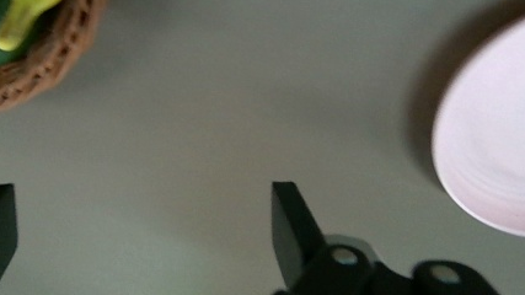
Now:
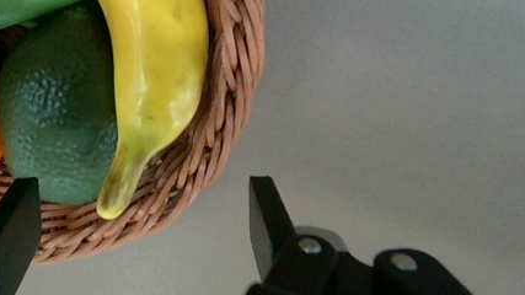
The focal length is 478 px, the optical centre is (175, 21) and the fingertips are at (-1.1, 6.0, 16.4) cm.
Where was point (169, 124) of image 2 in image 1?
out of view
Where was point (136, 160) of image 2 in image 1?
[23, 11]
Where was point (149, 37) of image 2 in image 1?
out of view
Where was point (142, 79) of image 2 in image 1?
out of view
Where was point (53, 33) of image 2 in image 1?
out of view
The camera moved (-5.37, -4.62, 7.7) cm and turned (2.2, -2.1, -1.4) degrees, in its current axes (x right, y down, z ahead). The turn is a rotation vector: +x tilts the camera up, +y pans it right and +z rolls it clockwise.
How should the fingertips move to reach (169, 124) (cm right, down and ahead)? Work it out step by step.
Match in image 1: out of view, so can't triangulate
Estimated depth ≈ 17.3 cm
Right of the camera = (x − centre x) × depth ÷ focal length = (169 − 175) × 17.3 ÷ 478 = -0.2 cm
Down from the camera = (y − centre y) × depth ÷ focal length = (124 − 21) × 17.3 ÷ 478 = 3.7 cm
From the fingertips = (right, down, depth) − fingertips = (-0.2, 3.7, 17.3) − (-1.1, 6.0, 16.4) = (0.9, -2.3, 0.9) cm
Between the fingers? no
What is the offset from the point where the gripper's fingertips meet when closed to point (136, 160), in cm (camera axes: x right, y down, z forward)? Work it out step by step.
Match in image 1: (23, 11)
Lens distortion: small
Corrected for the turn = (23, 11) rotated by (-2.2, 2.1, 1.4) degrees = (42, 26)
Parallax in y = 26 − 160 = -134 px
Pixels from centre = 26 − 21 = 5 px
Depth = (focal length × move down − pixels from centre × move ahead) ÷ parallax = (478 × (-4.62) − 5 × 7.7) ÷ (-134) = (-2208.36 − 38.5) ÷ (-134) = -2246.86 ÷ (-134) = 16.8 cm
Right of the camera = (x − centre x) × depth ÷ focal length = (136 − 175) × 16.8 ÷ 478 = -1.4 cm
Down from the camera = (y − centre y) × depth ÷ focal length = (160 − 21) × 16.8 ÷ 478 = 4.9 cm
From the fingertips = (right, down, depth) − fingertips = (-1.4, 4.9, 16.8) − (-1.1, 6.0, 16.4) = (-0.3, -1.1, 0.4) cm
Between the fingers? maybe
